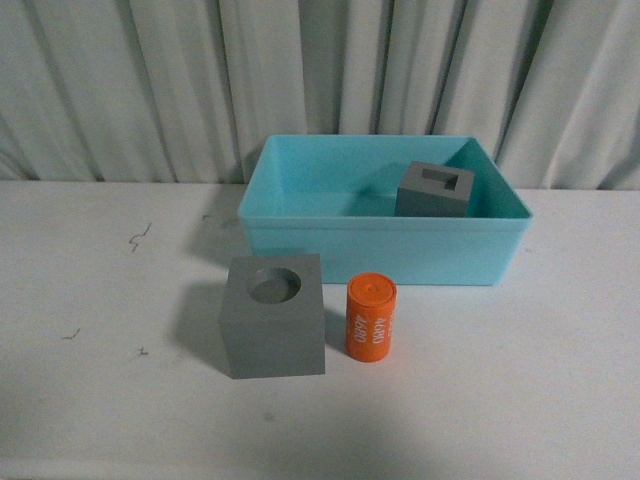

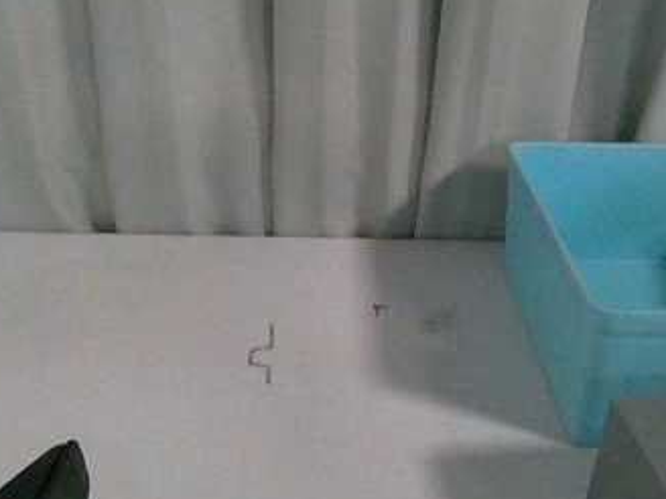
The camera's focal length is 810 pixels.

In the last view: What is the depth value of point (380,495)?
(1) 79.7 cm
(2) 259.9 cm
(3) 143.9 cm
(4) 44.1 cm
4
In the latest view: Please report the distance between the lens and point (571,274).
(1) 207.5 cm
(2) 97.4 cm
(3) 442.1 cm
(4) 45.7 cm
4
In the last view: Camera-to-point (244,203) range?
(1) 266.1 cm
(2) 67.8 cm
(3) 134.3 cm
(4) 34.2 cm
2
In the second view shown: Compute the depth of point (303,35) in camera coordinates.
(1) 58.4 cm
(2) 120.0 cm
1
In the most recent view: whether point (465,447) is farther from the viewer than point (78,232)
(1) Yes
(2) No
2
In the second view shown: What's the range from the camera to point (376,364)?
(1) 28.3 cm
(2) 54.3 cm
2
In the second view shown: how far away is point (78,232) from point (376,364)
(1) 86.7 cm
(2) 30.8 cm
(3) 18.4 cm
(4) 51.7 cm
2
